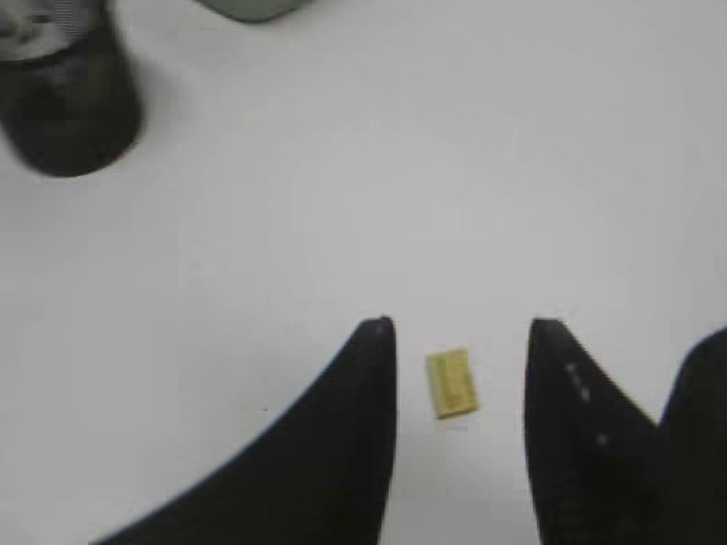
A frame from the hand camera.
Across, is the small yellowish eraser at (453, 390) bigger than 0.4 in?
Yep
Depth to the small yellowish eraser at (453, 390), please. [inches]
14.5 in
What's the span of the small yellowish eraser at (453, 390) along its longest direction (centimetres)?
3.3 cm
